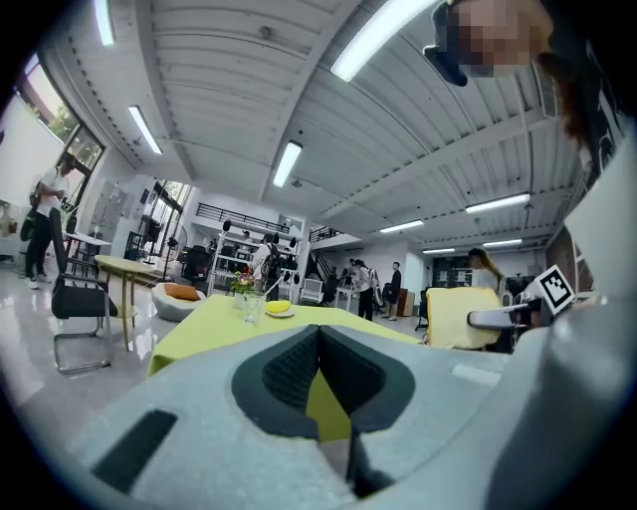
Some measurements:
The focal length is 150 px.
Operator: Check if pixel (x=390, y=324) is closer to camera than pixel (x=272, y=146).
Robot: no
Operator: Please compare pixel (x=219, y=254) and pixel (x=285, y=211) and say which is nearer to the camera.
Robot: Pixel (x=219, y=254).
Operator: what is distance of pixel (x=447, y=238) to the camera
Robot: Looks like 4.34 meters.
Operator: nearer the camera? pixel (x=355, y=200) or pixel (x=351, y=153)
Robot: Pretty sure it's pixel (x=351, y=153).
